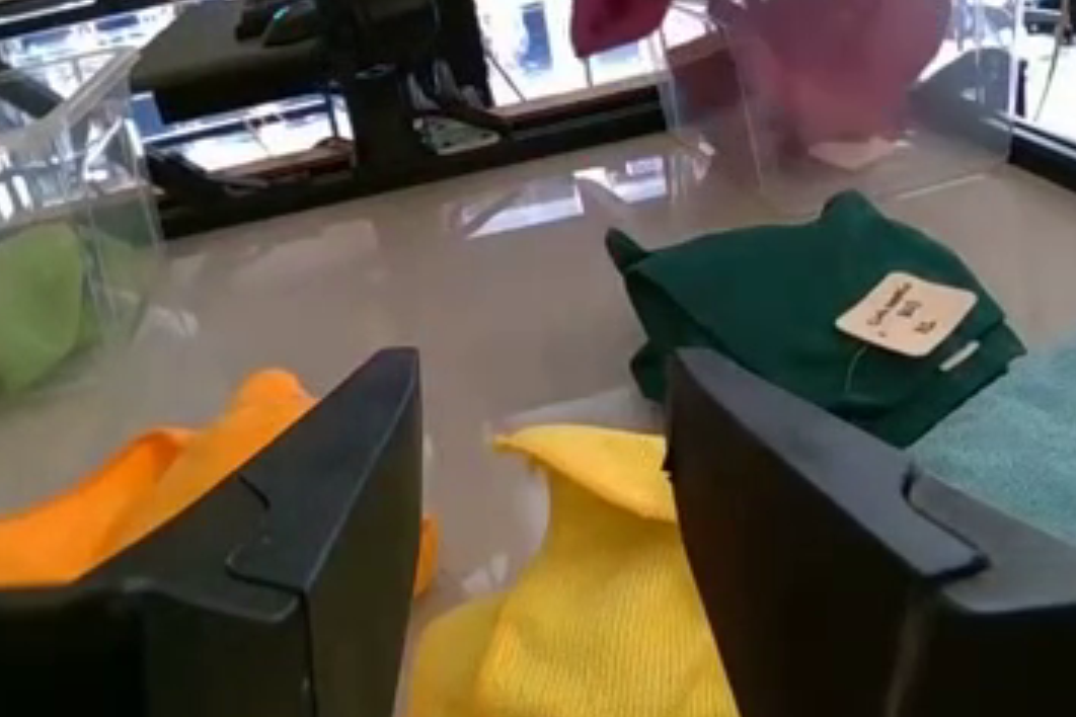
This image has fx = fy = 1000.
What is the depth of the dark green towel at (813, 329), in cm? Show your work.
True span ≈ 14.0 cm
Edge pixels: (633, 359), (993, 300)
Span in the image = √((993 - 633)² + (359 - 300)²) = 365 px
Depth = focal length × true span / span in the image = 1000 × 14.0 / 365 = 38.4 cm
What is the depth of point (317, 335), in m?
0.550
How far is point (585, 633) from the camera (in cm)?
25.1
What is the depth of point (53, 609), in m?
0.035
